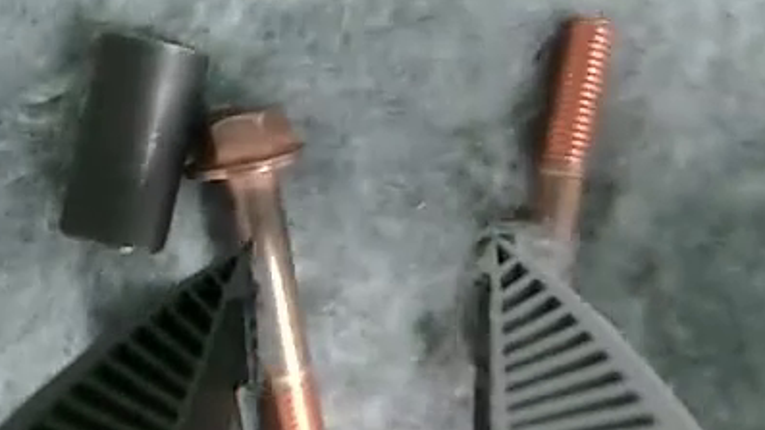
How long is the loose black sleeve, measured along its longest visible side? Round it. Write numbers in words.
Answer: Three centimetres.
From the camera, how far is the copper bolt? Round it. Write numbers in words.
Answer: Fourteen centimetres.
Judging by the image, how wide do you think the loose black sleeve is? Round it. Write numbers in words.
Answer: Two centimetres.
